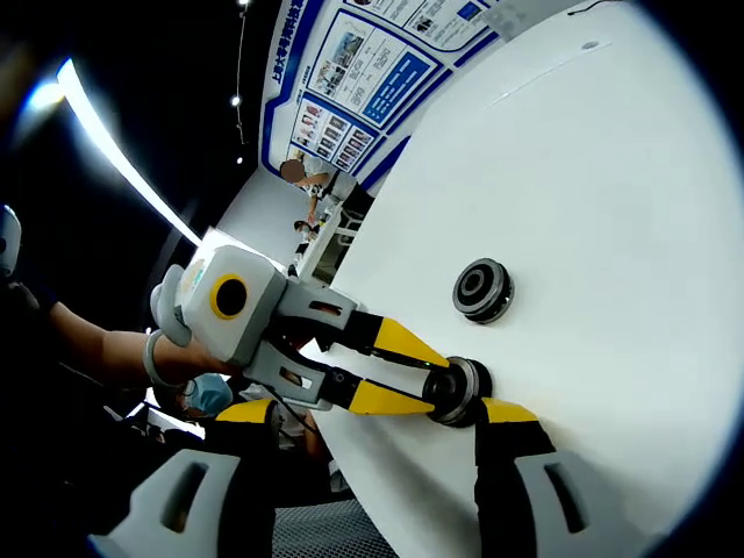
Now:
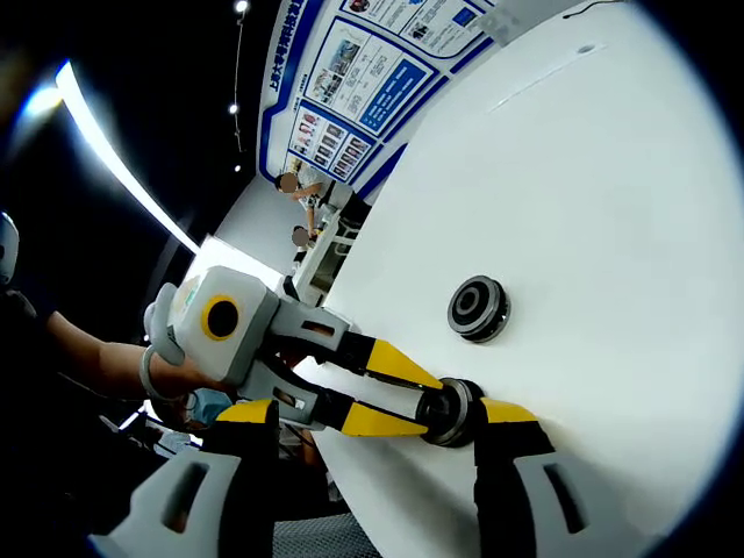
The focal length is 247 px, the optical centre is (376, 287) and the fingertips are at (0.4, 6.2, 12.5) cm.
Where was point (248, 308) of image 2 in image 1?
[256, 287]
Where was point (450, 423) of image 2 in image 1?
[456, 401]
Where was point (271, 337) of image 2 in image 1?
[278, 318]
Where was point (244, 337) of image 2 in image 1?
[252, 317]
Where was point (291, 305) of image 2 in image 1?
[298, 285]
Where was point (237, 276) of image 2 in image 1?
[246, 255]
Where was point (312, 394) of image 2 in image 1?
[319, 373]
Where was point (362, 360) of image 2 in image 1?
[369, 339]
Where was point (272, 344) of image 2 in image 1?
[279, 325]
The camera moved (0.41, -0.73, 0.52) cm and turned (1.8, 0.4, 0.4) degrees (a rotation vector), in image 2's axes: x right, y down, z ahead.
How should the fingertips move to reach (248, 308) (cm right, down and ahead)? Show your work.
Same point in image 1: (256, 287)
Lens distortion: too large to triangulate
Depth by eye ≈ 13.4 cm
Right of the camera ≈ -7.7 cm
Down from the camera ≈ 1.2 cm
Offset = (right, down, depth) - fingertips = (-7.7, 1.2, 13.4) - (0.4, 6.2, 12.5) = (-8.1, -5.0, 0.9) cm
Between the fingers? no
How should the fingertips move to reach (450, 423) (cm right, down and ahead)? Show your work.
Same point in image 1: (456, 401)
Lens distortion: too large to triangulate
Depth by eye ≈ 11.4 cm
Right of the camera ≈ 4.0 cm
Down from the camera ≈ 7.3 cm
Offset = (right, down, depth) - fingertips = (4.0, 7.3, 11.4) - (0.4, 6.2, 12.5) = (3.6, 1.1, -1.1) cm
Between the fingers? maybe
